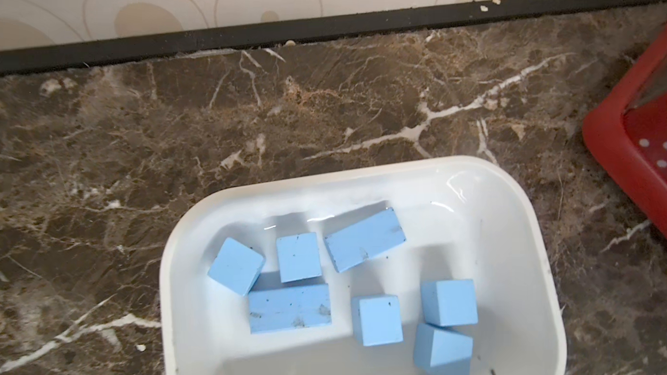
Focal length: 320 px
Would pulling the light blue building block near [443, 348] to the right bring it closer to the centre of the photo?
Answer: No
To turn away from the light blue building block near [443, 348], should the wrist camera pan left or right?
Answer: Left
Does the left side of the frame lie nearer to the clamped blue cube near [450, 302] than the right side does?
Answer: No
